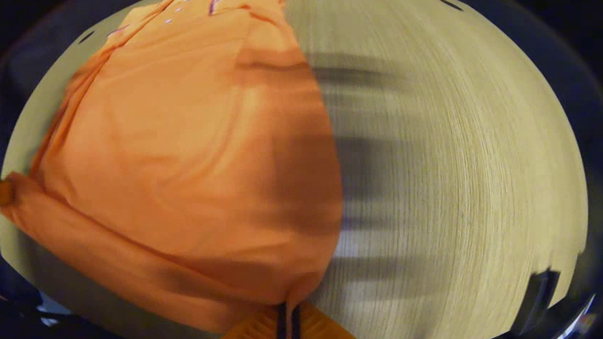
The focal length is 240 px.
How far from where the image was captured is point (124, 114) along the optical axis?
14.2 centimetres

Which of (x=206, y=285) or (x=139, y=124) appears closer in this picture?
(x=206, y=285)

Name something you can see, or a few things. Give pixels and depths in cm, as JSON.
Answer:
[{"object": "shirt", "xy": [197, 160], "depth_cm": 13.3}]

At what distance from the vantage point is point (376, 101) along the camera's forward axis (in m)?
0.151

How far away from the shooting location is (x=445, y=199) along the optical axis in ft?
0.433

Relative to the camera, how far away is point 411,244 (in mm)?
124

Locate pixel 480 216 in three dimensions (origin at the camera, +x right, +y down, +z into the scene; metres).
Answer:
(0.134, 0.031, 0.129)

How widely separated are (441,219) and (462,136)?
3.06 inches

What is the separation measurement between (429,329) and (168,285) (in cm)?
19.0

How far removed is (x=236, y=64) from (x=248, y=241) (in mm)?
143

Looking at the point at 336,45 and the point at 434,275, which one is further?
the point at 336,45

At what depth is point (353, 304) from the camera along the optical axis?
11.4 cm

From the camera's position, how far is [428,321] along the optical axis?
10.9 cm

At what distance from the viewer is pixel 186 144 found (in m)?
0.135

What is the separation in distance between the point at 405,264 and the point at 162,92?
220 mm

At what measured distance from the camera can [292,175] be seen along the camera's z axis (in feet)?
0.438

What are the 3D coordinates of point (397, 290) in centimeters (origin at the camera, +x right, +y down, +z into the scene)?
(6.3, 8.2, 11.6)

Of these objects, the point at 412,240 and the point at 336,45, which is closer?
the point at 412,240
